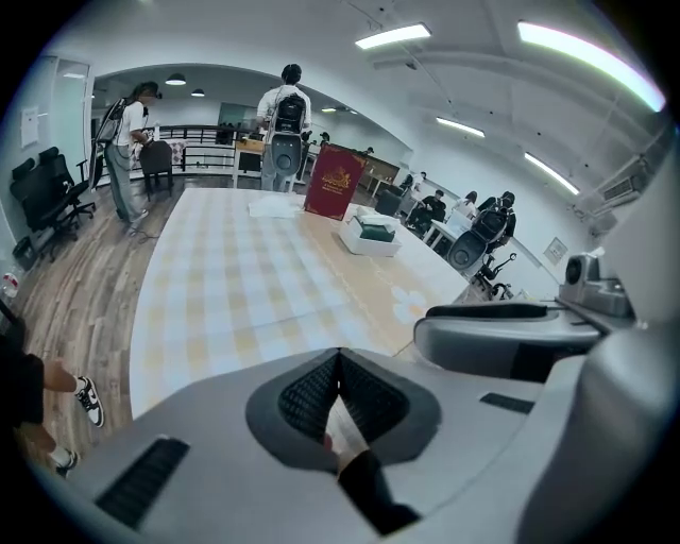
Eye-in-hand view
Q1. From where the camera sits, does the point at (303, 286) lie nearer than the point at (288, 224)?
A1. Yes

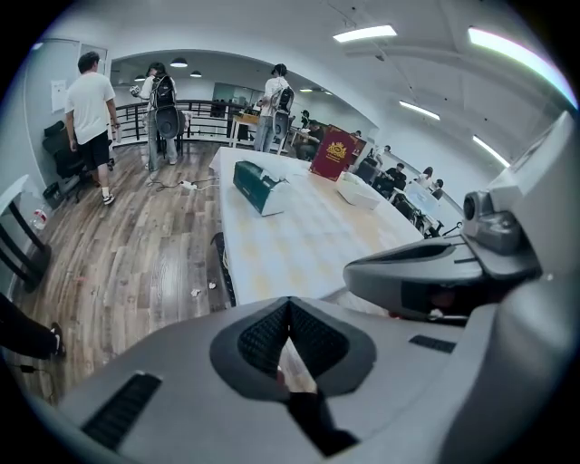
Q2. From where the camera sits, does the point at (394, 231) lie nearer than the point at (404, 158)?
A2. Yes

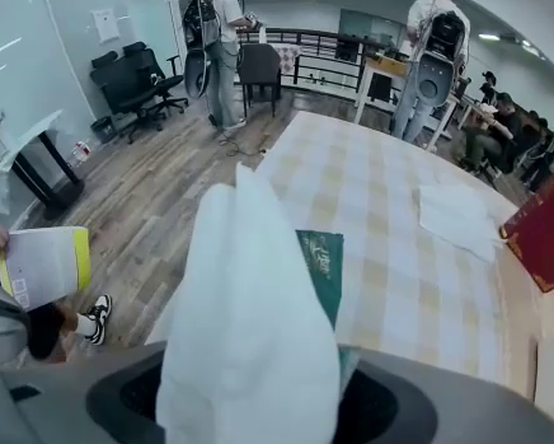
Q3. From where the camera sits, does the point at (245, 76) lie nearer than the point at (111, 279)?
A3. No

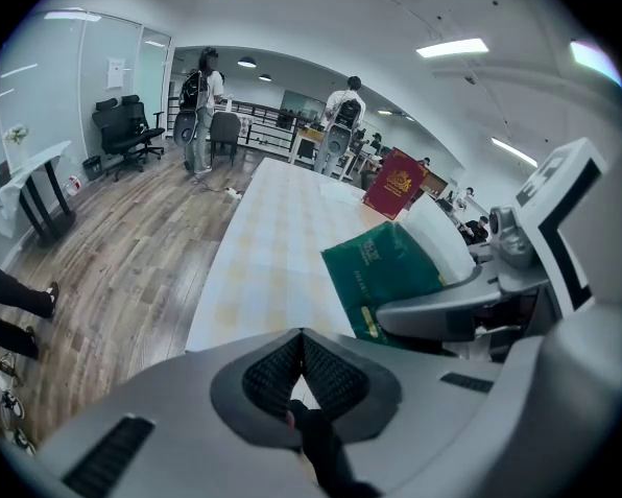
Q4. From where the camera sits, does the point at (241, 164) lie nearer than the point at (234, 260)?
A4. No

